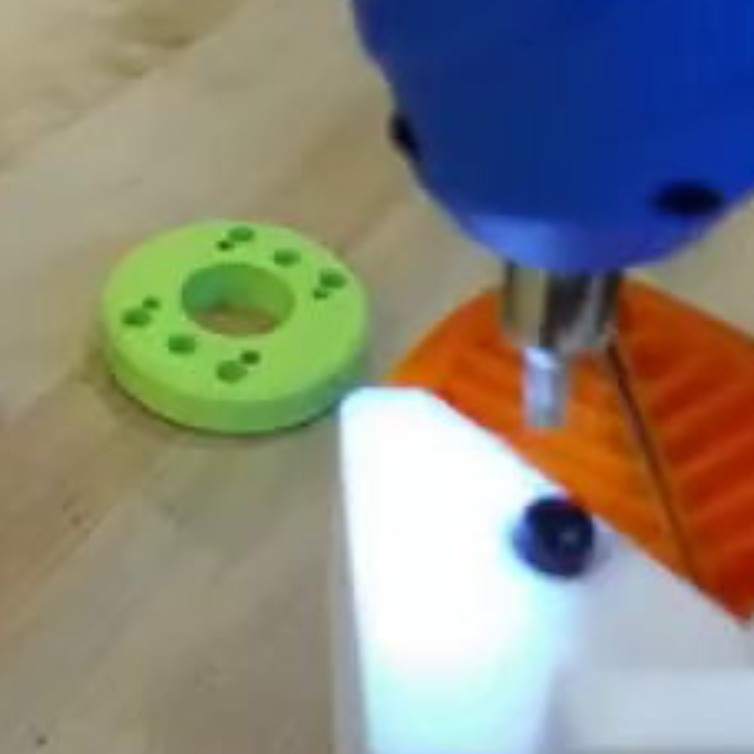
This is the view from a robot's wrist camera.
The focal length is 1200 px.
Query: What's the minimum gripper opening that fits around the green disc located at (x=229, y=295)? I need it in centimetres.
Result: 8cm or so.
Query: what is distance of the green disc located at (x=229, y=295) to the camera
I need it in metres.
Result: Roughly 0.42m.
